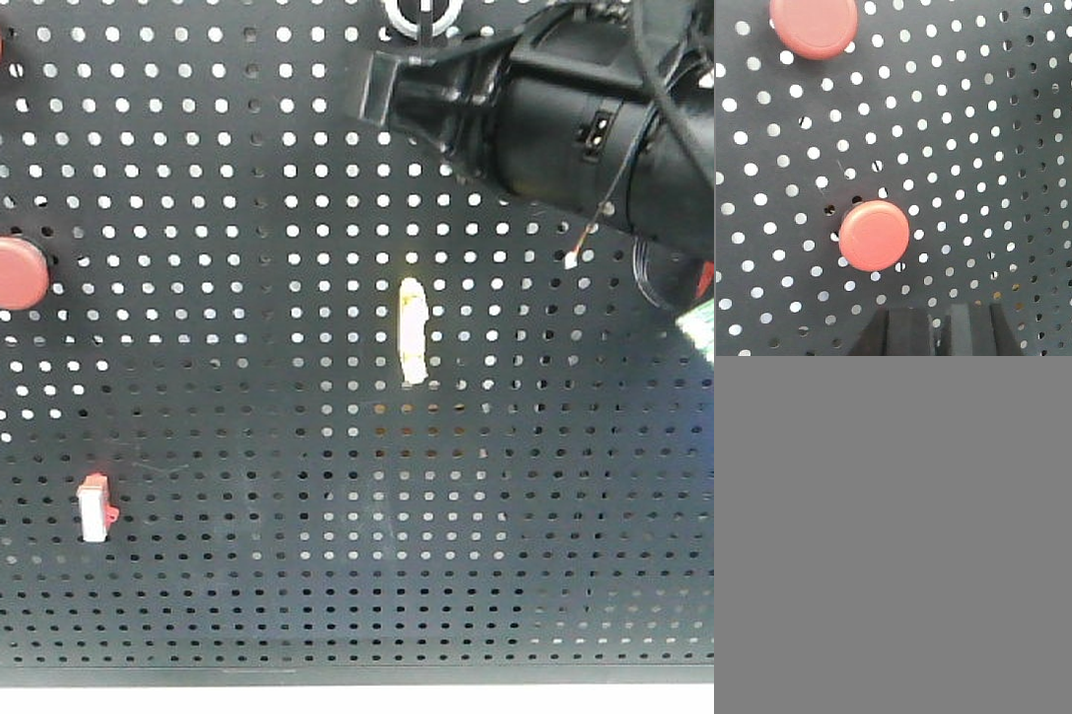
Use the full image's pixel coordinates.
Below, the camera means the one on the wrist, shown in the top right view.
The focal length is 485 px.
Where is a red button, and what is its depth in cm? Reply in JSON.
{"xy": [875, 236], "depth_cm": 25.6}
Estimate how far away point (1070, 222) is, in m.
0.34
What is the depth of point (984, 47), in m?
0.28
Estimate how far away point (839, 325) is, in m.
0.28
